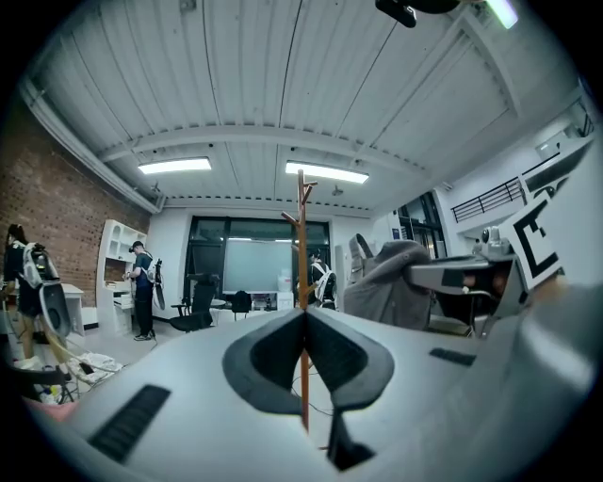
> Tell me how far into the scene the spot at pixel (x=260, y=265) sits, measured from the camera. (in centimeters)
approx. 309.4cm
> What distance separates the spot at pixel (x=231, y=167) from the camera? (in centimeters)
approx. 195.5cm
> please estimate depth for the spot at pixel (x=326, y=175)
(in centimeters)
approx. 174.5cm
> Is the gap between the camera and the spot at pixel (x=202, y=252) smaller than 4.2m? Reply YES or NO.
YES
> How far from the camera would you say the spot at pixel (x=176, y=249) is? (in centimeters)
approx. 242.8cm
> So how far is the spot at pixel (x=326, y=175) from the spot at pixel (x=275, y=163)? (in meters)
approx. 0.822m
